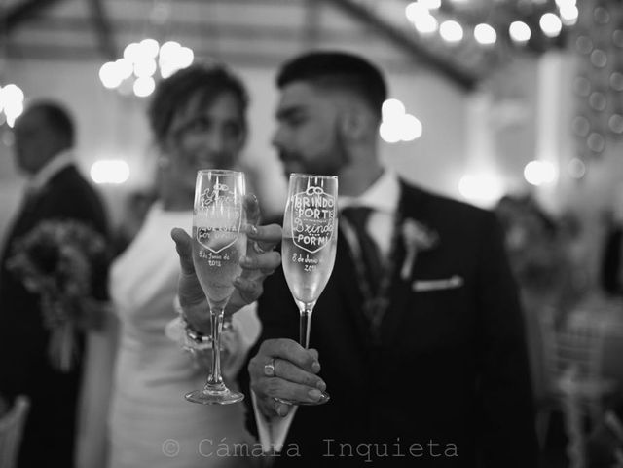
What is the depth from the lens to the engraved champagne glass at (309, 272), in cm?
102.1
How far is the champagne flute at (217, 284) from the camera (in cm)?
100.9
